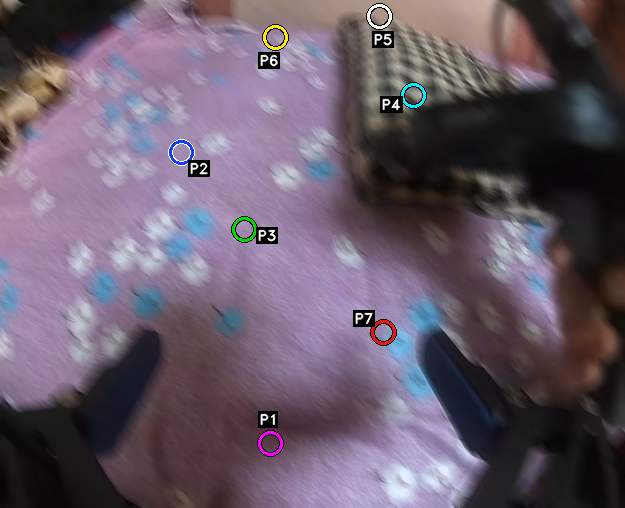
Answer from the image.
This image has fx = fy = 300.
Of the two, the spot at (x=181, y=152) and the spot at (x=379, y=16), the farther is the spot at (x=379, y=16).
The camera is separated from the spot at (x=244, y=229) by 222 millimeters.
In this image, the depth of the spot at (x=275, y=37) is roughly 450 millimeters.
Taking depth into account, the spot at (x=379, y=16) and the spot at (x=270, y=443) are 705 millimeters apart.
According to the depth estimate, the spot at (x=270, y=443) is 148 millimeters from the camera.
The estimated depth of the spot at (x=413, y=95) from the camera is 246 millimeters.
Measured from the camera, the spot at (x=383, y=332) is 183 millimeters away.
